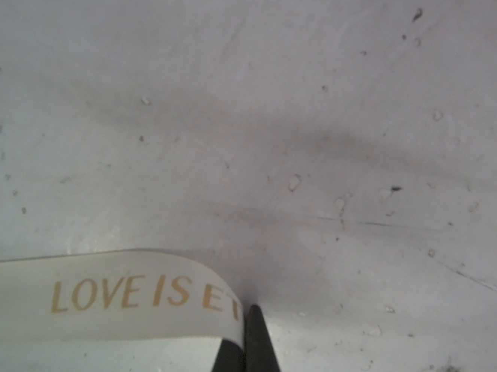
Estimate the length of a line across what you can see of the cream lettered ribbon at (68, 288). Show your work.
Actual span ≈ 3.1 cm
Edge pixels: (68, 256), (69, 340)
Span in pixels = √((69 - 68)² + (340 - 256)²) = 84 px
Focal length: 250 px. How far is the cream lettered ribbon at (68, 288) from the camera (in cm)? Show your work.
Distance from the camera = focal length × actual span / span in pixels = 250 × 3.1 / 84 = 9.2 cm
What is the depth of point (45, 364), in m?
0.097
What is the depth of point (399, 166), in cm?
8.9
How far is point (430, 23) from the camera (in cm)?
7.9
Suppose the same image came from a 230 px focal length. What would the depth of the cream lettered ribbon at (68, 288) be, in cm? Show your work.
Distance from the camera = focal length × actual span / span in pixels = 230 × 3.1 / 84 = 8.5 cm
